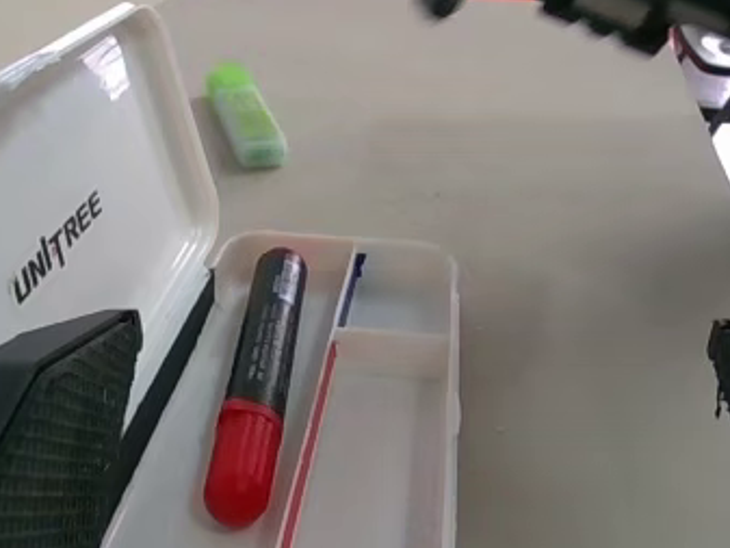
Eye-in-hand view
Operator: What distance separates the thin blue pen @ column 354, row 282 from the camera? A rough figure will do.
Robot: about 31 cm
Operator: At what distance from the camera does the spot at column 196, row 380 appear? A rough figure will do.
Robot: about 26 cm
Operator: please estimate depth for the slim black-barrelled red marker @ column 256, row 388
A rough figure will do.
Robot: about 24 cm
Operator: Report the point-to-point distance between the thin red pen @ column 293, row 525 and the spot at column 282, row 289. A rough figure will do.
Robot: about 9 cm
Operator: Depth-wise, the spot at column 503, row 304 or the spot at column 258, row 406: which comes first?
Robot: the spot at column 258, row 406
Operator: Depth of the spot at column 388, row 369 from the viewer? A rough figure will do.
Robot: about 27 cm
Operator: In this picture, how far from the camera is the thin red pen @ column 293, row 525? A rough figure will do.
Robot: about 21 cm
Operator: Of the spot at column 61, row 384 and the spot at column 282, row 289, which one is farther from the camera?
Robot: the spot at column 282, row 289
